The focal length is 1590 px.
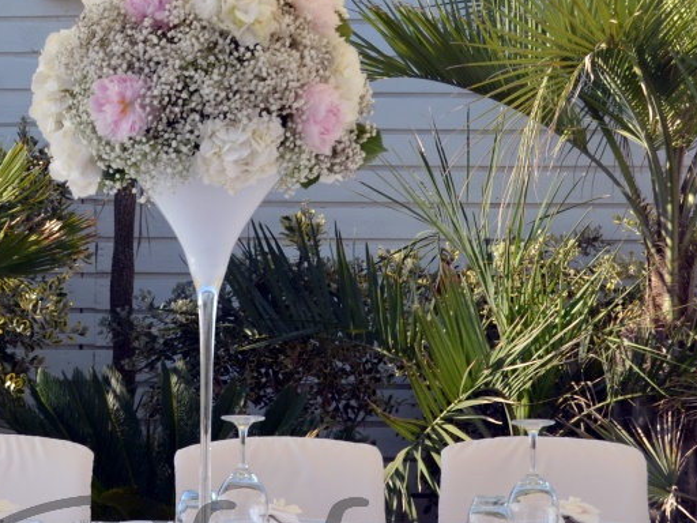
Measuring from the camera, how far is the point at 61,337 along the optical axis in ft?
20.4

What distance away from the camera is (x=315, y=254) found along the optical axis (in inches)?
217

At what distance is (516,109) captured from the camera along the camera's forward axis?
5115 mm

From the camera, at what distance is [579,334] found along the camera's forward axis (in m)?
5.18

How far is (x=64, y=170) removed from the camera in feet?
7.39

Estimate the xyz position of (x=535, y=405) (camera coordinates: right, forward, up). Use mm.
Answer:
(580, 5094, -450)

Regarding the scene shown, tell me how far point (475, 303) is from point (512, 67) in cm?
91

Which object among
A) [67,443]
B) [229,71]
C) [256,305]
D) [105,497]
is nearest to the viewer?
[229,71]

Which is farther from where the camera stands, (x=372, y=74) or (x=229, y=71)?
(x=372, y=74)

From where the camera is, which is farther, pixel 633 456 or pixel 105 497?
pixel 105 497

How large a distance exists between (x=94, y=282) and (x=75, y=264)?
73cm

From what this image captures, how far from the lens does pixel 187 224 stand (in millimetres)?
2292

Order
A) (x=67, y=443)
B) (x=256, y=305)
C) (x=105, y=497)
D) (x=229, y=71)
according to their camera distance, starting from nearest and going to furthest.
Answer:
(x=229, y=71), (x=67, y=443), (x=105, y=497), (x=256, y=305)

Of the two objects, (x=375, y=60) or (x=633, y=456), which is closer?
(x=633, y=456)

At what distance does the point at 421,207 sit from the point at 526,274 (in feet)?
1.35

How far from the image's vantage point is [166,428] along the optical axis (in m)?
5.11

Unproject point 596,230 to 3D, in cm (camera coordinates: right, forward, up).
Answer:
(97, 645, 12)

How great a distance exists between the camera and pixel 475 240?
5.31m

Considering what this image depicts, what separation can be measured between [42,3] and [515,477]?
3.61 meters

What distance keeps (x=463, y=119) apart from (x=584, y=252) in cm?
76

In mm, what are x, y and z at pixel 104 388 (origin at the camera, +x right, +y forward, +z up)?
(-800, 5183, -418)

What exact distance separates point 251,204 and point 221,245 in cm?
7

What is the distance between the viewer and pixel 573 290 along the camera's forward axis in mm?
5826
